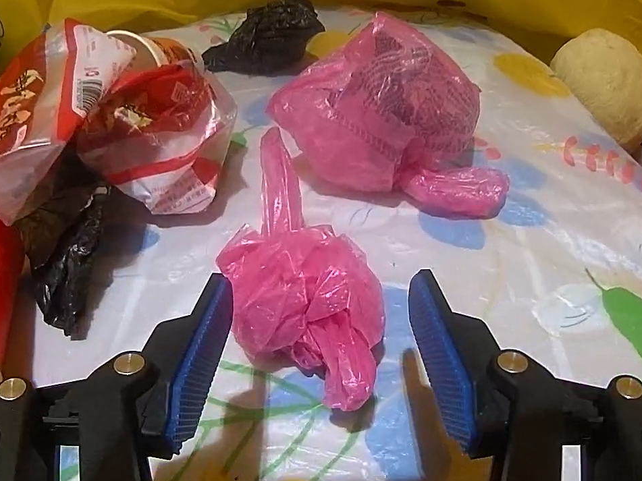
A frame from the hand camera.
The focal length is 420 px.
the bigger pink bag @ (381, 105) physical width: 0.11 meters.
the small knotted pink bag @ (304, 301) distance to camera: 0.14 meters.
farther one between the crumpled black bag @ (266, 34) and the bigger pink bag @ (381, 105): The crumpled black bag.
